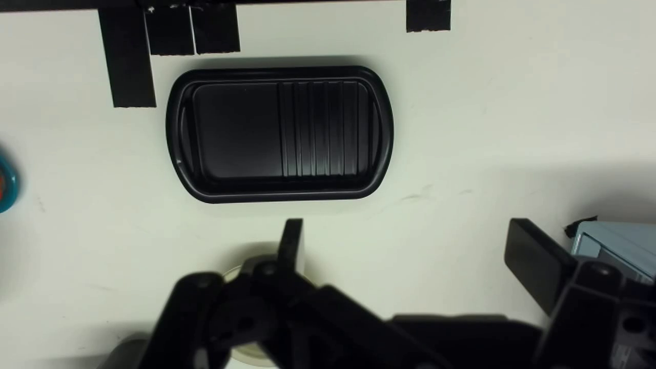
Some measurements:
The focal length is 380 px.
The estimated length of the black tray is 25.5 cm.
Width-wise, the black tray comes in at 15.0 cm.
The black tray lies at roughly 44.2 cm from the camera.
